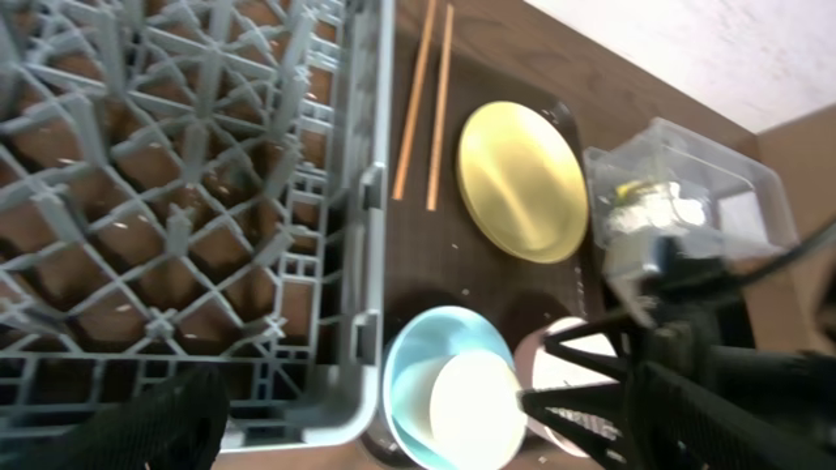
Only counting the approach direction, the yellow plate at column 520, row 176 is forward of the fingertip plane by 39.0 centimetres.
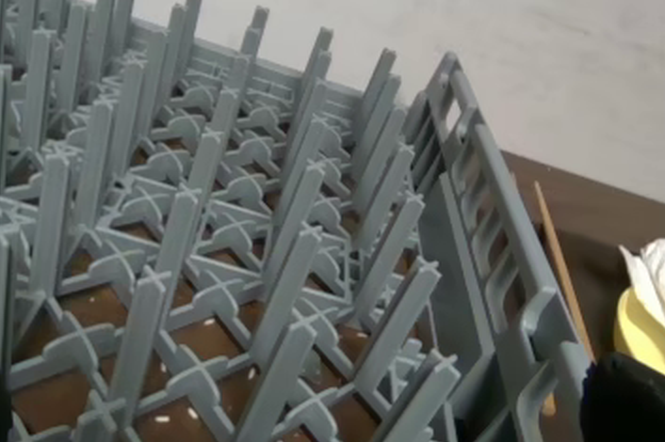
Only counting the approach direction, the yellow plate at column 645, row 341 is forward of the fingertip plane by 24.3 centimetres.
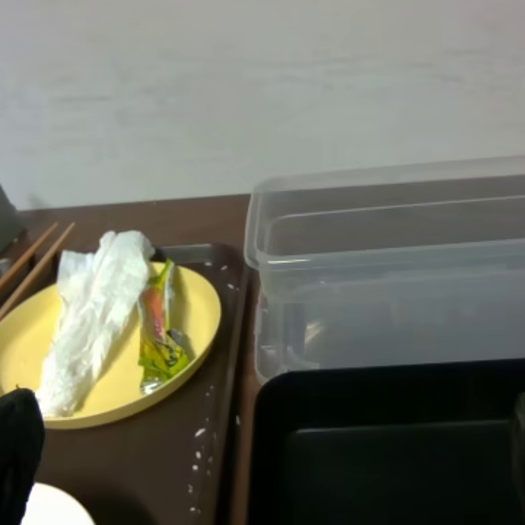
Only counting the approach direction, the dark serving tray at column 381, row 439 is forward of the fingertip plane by 13.9 centimetres.
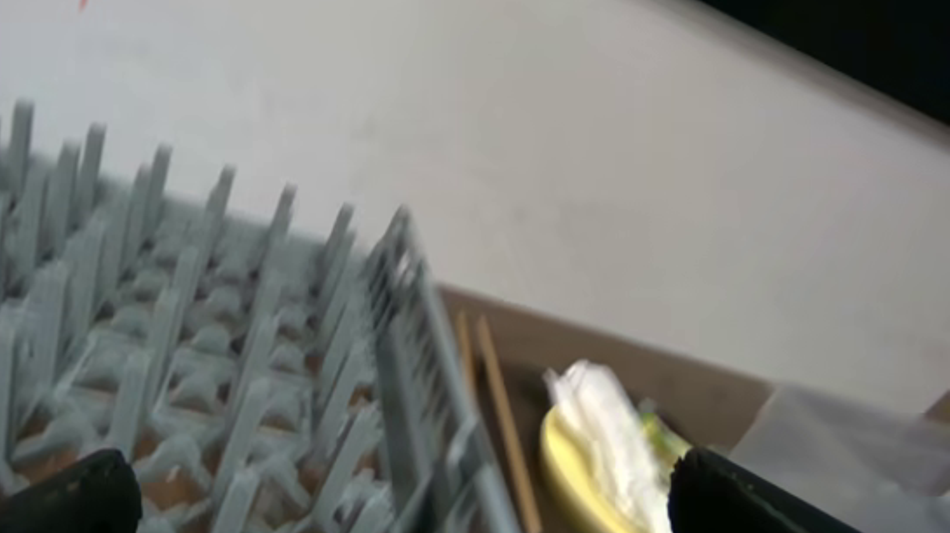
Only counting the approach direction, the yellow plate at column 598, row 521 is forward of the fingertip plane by 21.2 centimetres.
